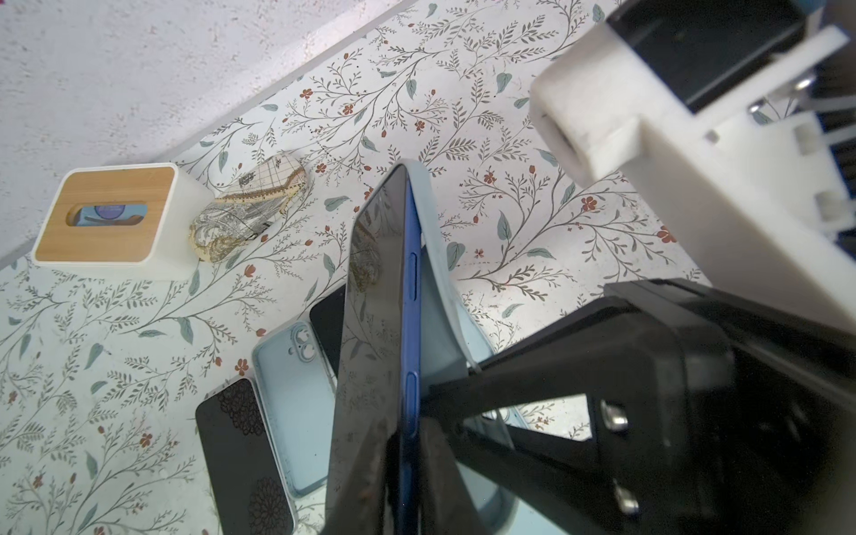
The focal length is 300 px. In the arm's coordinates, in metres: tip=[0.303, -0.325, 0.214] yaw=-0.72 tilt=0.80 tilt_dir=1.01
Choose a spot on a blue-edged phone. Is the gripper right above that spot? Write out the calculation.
Blue-edged phone: pixel (390, 387)
Going straight down, the gripper lands at: (407, 434)
Gap right in the picture ≈ -0.008 m
Gap up in the picture ≈ 0.013 m
Picture right, in the arm's axes = (cos(yaw), sin(yaw)) = (cos(-0.72), sin(-0.72)) = (0.752, -0.659)
Picture up, in the arm's axes = (-sin(yaw), cos(yaw)) = (0.659, 0.752)
Move = gap right × picture right + gap up × picture up = -0.008 × (0.752, -0.659) + 0.013 × (0.659, 0.752) = (0.003, 0.015) m
New position = tip + move = (0.303, -0.325) + (0.003, 0.015) = (0.306, -0.310) m
Length of the move = √(0.003² + 0.015²) = 0.015 m
Lined up (within 0.02 m)? 0.015 < 0.02, so yes
